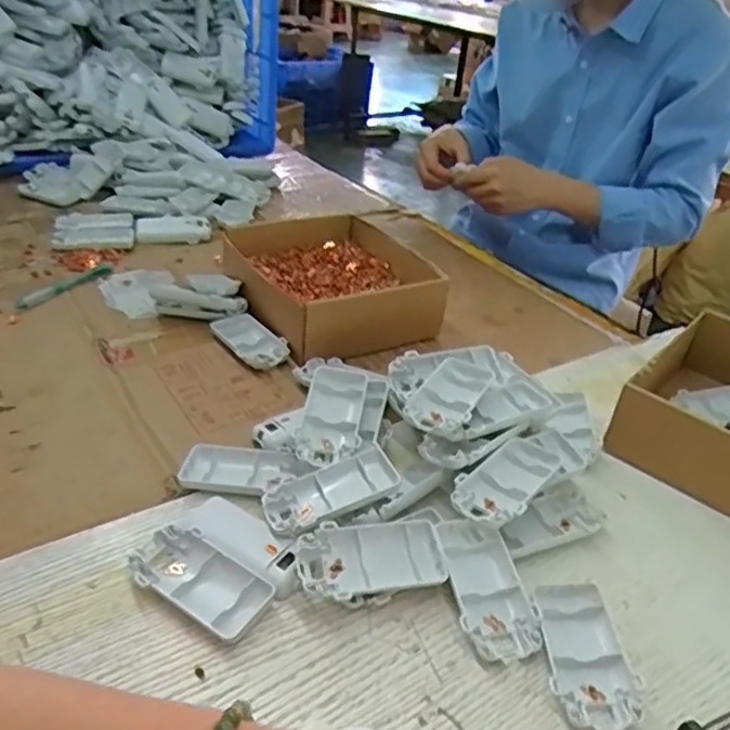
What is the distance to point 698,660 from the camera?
1.392 feet

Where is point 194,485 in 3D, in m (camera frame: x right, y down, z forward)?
(-0.129, 0.091, 0.512)

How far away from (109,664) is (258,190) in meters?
0.782

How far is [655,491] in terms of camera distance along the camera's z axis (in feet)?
1.796

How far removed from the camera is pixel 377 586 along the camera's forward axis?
0.428 meters

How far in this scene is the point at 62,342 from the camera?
0.670 meters

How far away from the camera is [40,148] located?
1.022m

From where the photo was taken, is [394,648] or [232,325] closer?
[394,648]

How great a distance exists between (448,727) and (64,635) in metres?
0.232

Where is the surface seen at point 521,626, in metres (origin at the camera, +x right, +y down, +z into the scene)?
(0.098, 0.164, 0.427)

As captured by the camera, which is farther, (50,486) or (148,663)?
(50,486)

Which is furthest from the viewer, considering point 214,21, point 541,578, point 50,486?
point 214,21

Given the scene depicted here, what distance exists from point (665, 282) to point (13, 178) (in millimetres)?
2001

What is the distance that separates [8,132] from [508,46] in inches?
31.06

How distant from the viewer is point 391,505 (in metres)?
0.471

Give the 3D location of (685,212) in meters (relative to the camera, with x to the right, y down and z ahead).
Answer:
(0.477, -0.227, 1.010)

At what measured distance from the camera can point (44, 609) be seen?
419 millimetres

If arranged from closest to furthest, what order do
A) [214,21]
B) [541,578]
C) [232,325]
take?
[541,578], [232,325], [214,21]

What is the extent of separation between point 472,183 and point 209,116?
0.494m

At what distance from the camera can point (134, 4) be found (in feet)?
3.732

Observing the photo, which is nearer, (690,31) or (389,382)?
(389,382)

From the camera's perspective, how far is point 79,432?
556 millimetres

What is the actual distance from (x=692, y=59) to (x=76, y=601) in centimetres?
97.4
